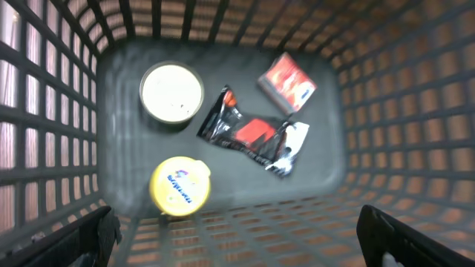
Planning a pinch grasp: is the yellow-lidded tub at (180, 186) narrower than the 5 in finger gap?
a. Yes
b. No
a. Yes
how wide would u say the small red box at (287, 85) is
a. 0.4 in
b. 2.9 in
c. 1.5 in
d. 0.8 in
b. 2.9 in
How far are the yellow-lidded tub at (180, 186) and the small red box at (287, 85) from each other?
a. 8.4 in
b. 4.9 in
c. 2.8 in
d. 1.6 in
a. 8.4 in
